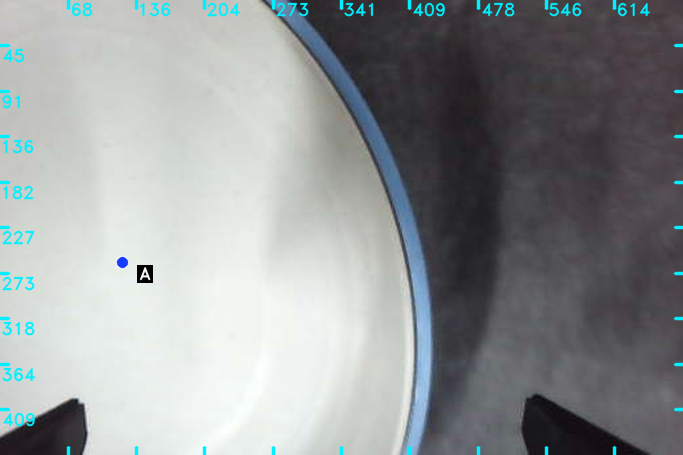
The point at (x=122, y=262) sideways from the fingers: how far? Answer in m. For the fingers to line up with the point at (x=122, y=262), the hand should shift 0.057 m to the left.
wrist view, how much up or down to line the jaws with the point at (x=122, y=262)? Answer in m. The gripper's vertical error to the point at (x=122, y=262), expressed in its own frame, is 0.008 m up.
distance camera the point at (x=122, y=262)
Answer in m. The distance between the lens and the point at (x=122, y=262) is 0.185 m.
